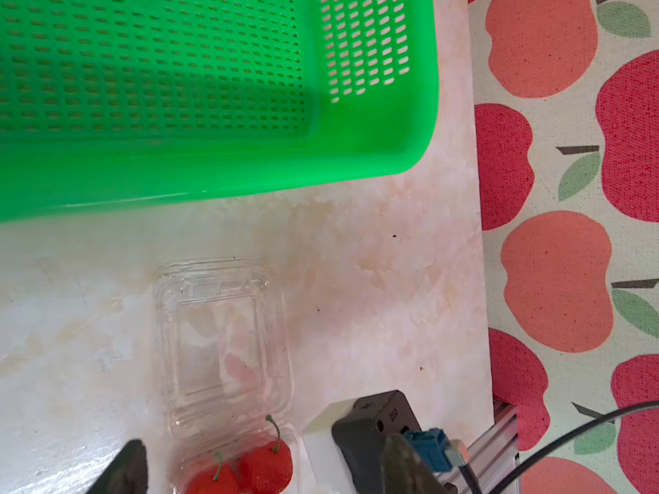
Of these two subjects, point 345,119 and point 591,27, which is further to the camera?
point 591,27

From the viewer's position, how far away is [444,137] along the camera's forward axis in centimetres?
51.5

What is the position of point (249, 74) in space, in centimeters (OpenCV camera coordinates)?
(-6.3, -12.5, 28.3)

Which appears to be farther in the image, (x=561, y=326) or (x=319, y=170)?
(x=561, y=326)

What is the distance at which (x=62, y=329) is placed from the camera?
0.19 metres

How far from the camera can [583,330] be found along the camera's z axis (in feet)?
1.95

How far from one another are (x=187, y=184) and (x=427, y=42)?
227 millimetres

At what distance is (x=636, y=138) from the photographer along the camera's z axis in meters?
0.53

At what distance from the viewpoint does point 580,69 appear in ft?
1.84

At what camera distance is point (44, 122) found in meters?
0.18

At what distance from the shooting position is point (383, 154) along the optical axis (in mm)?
254

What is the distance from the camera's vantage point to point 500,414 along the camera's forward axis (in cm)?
63.9

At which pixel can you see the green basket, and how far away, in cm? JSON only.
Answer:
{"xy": [76, 185], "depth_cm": 11.8}

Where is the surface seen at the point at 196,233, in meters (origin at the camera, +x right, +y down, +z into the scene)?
(-0.095, -0.009, 0.255)

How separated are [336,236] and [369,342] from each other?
0.11 metres

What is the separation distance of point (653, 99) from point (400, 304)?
38.2 cm

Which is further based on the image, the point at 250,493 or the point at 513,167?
the point at 513,167

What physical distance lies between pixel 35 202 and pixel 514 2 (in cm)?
68.5
